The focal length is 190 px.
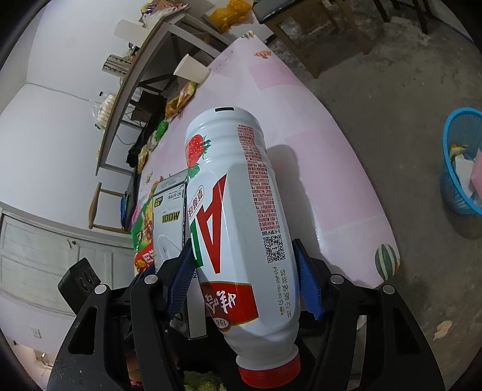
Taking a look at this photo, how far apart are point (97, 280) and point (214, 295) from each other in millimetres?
210

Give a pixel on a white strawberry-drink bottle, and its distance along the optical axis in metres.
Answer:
(238,210), 0.095 metres

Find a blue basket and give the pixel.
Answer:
(464,162)

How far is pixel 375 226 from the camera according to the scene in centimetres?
11.6

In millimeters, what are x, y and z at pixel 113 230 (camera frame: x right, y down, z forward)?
(-954, 232, 1068)

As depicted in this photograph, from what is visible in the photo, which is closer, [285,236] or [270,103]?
[285,236]

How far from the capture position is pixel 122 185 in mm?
1577

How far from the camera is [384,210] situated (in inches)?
18.00

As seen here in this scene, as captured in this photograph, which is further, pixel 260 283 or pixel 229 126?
pixel 229 126

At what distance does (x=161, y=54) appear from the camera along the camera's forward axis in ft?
3.885

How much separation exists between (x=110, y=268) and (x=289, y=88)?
6.630 ft

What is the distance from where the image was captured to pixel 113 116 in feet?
2.449

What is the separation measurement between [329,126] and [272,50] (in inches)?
54.99

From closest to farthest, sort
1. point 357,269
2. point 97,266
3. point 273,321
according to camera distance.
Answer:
point 273,321
point 357,269
point 97,266

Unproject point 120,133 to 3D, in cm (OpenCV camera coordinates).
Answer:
(-121.9, -63.5, 142.1)

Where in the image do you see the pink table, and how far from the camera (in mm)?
(331, 186), 137 mm

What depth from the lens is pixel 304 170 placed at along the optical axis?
0.492 feet

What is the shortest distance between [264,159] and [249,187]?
2.7cm

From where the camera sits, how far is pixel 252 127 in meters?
0.126

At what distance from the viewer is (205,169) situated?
0.350 feet
